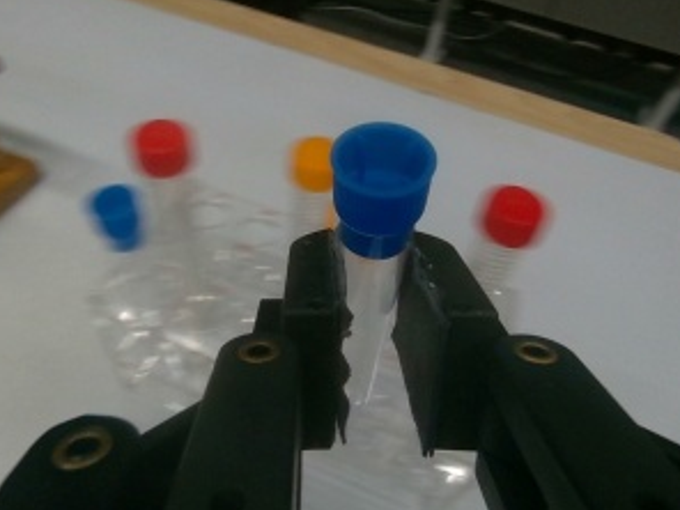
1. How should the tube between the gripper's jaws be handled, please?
Gently, keeping it upright.
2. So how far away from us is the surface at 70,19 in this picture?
Approx. 45.6 cm.
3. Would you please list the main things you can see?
Capped clear tubes, black gripper jaws, a white surface, a wooden edge.
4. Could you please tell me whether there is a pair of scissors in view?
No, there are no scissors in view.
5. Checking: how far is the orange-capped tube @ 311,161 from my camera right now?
Approx. 17.5 cm.
